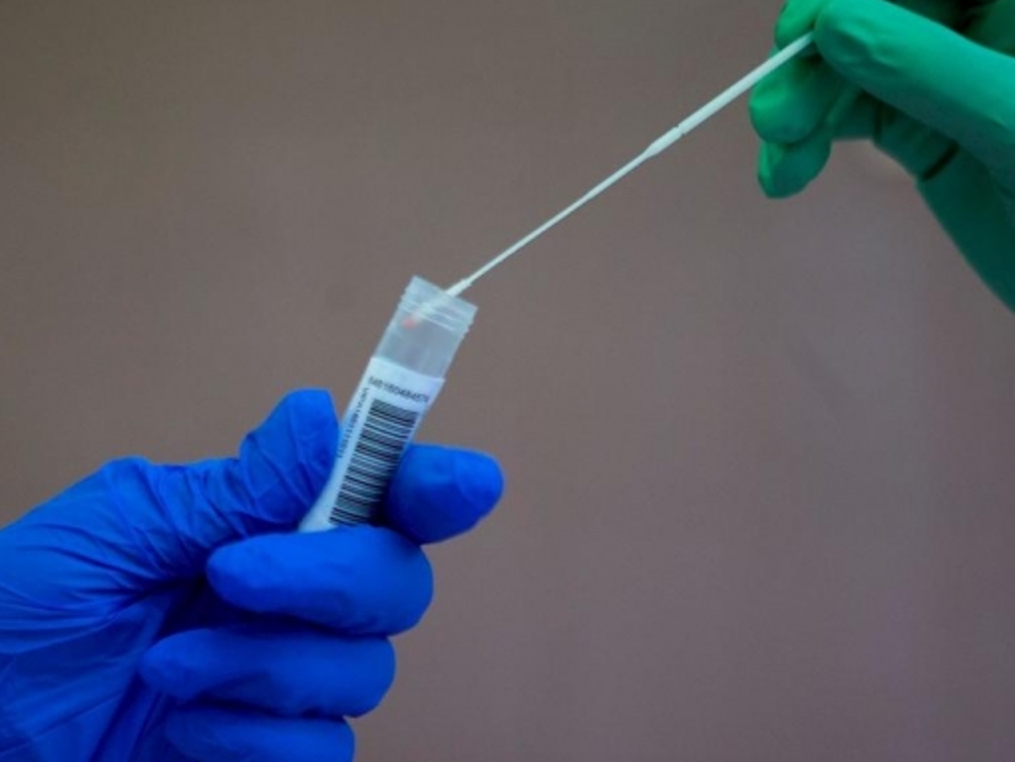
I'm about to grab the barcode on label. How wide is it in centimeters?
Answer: 1.0 centimeters
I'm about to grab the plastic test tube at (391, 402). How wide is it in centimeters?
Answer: 1.6 centimeters
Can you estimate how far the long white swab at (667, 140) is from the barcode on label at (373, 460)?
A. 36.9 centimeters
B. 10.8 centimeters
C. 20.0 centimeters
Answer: B.
